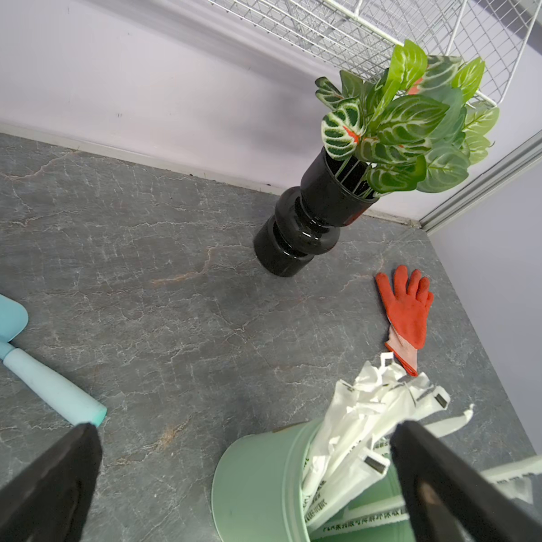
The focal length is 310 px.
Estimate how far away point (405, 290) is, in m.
0.605
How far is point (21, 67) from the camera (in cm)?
37.1
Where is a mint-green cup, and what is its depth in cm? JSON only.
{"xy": [259, 471], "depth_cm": 24.5}
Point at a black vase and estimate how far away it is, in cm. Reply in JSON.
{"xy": [319, 206], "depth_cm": 37.1}
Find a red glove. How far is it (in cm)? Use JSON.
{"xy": [406, 301], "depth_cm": 58.3}
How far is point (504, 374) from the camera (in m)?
0.638
